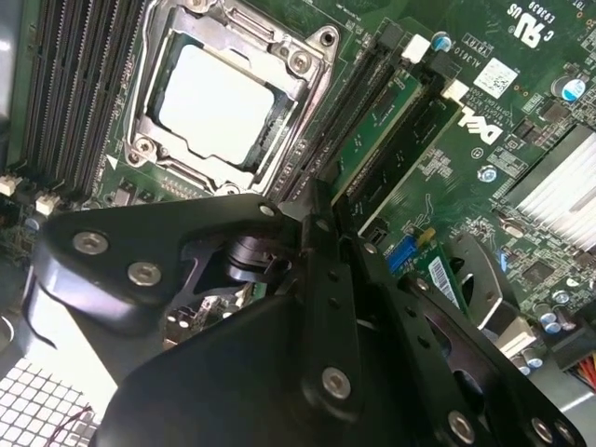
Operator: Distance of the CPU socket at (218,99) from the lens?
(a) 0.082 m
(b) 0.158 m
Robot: (b)
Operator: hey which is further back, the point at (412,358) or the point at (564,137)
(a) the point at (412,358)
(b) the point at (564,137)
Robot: (b)
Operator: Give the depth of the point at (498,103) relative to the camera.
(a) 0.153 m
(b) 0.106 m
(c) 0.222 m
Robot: (a)
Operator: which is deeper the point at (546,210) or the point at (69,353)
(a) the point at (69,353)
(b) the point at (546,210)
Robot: (b)
